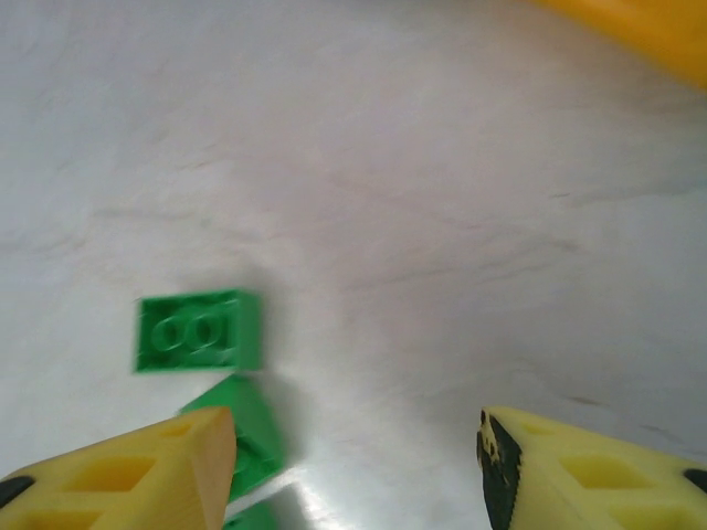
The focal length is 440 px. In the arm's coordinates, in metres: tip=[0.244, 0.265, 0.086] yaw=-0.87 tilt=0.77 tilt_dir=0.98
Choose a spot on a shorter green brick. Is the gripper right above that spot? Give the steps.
Shorter green brick: pixel (194, 330)
Where the gripper would land: (408, 412)
Gap right in the picture ≈ -0.082 m
Gap up in the picture ≈ 0.031 m
Picture right, in the arm's axes = (cos(yaw), sin(yaw)) = (cos(-0.87), sin(-0.87)) = (0.645, -0.764)
Picture up, in the arm's axes = (-sin(yaw), cos(yaw)) = (0.764, 0.645)
Move = gap right × picture right + gap up × picture up = -0.082 × (0.645, -0.764) + 0.031 × (0.764, 0.645) = (-0.029, 0.083) m
Target = tip + move = (0.244, 0.265) + (-0.029, 0.083) = (0.215, 0.348) m
Distance to move = √((-0.029)² + 0.083²) = 0.088 m
Lined up (within 0.02 m)? 0.088 ≥ 0.02, so no
